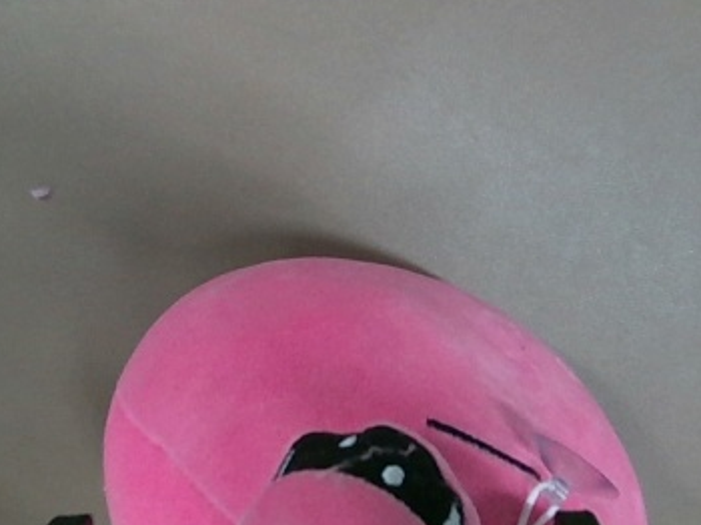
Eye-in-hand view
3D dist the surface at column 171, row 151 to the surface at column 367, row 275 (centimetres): 10
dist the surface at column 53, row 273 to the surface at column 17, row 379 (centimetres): 5
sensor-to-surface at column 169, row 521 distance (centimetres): 20
